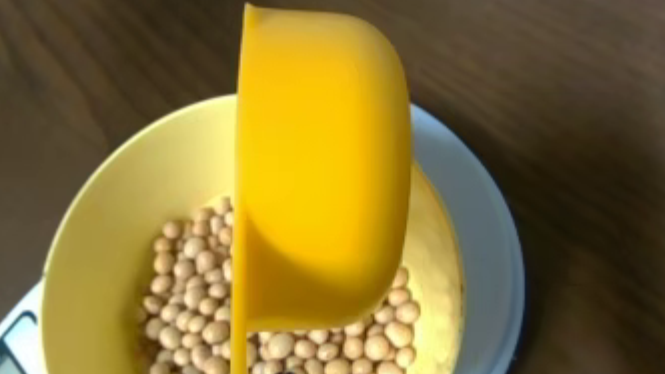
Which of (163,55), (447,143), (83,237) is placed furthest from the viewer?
(163,55)

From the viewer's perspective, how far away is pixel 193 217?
0.223 metres

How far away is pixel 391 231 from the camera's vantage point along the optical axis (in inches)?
4.37

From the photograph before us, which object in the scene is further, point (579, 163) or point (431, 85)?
point (431, 85)

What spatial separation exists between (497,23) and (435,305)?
0.155m

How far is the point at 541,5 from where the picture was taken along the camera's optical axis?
11.60 inches

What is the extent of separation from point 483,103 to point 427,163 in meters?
0.066

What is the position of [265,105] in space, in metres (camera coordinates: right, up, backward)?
(-0.011, 0.013, -0.106)

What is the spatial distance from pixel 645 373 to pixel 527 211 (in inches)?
2.63

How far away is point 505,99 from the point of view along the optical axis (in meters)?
0.279

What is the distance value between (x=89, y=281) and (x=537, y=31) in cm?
20.8

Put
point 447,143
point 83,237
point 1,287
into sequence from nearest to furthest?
point 83,237 → point 447,143 → point 1,287

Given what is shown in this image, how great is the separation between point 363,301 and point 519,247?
0.436ft

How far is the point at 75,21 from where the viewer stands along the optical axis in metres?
0.335

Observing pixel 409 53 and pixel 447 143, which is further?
pixel 409 53

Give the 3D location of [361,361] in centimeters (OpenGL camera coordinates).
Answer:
(0.8, -5.2, -19.4)

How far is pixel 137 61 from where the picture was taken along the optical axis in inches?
12.50

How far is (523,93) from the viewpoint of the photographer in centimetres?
27.9

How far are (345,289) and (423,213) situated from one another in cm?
7.7

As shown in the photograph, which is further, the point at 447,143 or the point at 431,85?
the point at 431,85

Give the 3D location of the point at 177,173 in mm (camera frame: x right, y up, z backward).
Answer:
(-51, 5, -210)

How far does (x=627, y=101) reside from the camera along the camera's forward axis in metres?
0.271

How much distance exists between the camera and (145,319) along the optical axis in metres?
0.208
